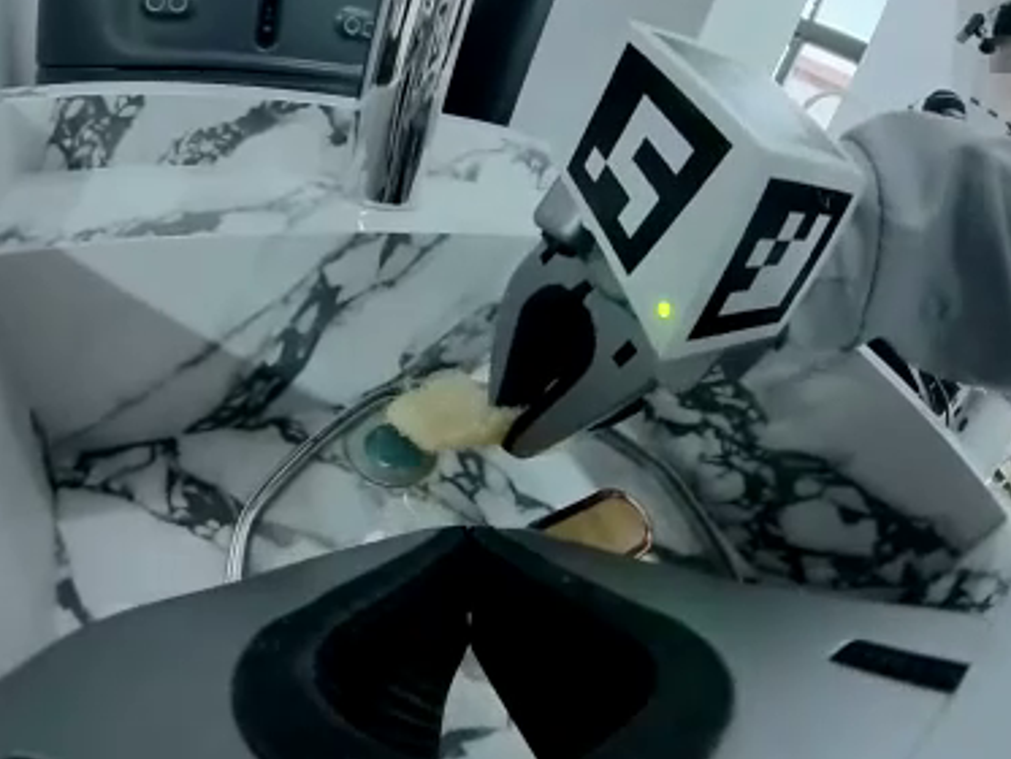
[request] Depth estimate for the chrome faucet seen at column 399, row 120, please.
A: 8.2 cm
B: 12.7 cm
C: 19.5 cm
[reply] C
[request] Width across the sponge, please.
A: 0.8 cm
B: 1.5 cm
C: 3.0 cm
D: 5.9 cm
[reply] D
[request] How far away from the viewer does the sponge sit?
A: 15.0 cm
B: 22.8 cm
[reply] B
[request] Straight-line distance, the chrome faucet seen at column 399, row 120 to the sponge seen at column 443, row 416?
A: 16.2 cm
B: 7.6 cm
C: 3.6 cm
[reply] A
